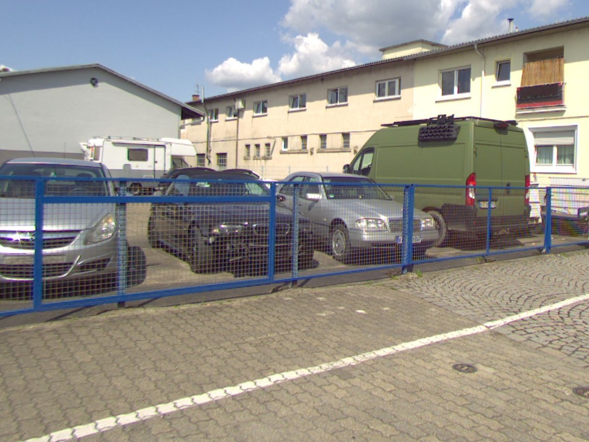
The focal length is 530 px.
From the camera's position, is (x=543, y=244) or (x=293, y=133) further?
(x=293, y=133)

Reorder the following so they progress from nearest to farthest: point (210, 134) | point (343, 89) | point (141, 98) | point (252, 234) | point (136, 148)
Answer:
point (252, 234) < point (136, 148) < point (343, 89) < point (141, 98) < point (210, 134)

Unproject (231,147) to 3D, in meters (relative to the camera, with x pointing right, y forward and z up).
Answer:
(-4.79, 41.66, 5.48)

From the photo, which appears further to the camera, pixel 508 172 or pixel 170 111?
pixel 170 111

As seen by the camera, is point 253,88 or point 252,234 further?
point 253,88

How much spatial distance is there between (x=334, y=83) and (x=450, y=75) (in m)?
8.33

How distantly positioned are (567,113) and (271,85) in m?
20.7

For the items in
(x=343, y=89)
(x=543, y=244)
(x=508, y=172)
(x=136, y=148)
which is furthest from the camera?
(x=343, y=89)

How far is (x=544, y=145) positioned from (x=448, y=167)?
1279cm

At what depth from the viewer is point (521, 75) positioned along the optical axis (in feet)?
68.4

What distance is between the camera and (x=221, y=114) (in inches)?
1695

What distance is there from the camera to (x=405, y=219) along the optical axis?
7.52 meters

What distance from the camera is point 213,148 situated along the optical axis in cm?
4418

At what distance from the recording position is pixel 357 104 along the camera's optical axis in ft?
96.4

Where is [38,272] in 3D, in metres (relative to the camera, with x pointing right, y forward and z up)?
(-2.58, 5.78, -0.49)

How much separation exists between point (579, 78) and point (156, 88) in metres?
25.1

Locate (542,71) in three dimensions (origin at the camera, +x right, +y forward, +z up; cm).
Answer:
(979, 1979, 565)

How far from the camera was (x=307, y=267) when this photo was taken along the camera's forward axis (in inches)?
306

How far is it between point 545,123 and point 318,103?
50.6ft

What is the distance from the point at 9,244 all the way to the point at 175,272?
2.16 m

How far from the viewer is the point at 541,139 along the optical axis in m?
20.4

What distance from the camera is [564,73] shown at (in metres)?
19.1

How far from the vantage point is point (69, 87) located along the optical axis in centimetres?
3185
